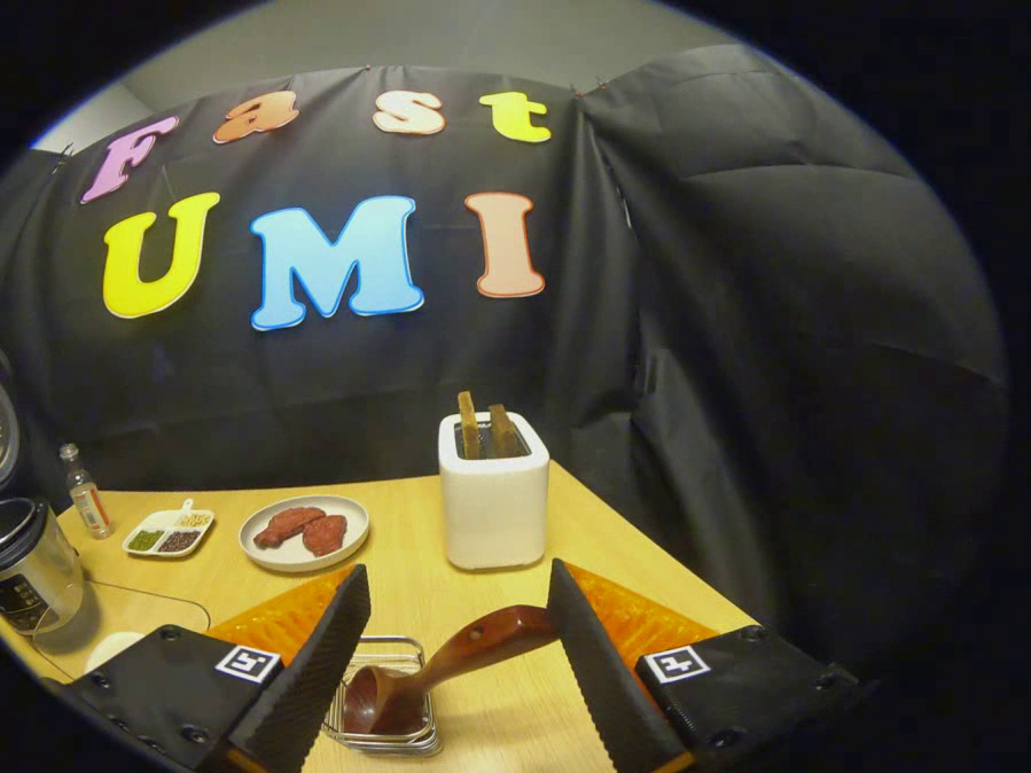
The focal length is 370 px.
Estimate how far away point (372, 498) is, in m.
0.627
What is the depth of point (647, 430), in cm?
79.6
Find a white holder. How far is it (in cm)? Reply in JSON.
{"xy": [494, 499], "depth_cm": 38.6}
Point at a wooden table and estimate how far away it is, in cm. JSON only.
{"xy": [609, 549], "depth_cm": 43.9}
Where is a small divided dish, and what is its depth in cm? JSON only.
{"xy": [170, 533], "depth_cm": 45.8}
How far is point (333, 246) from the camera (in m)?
0.654
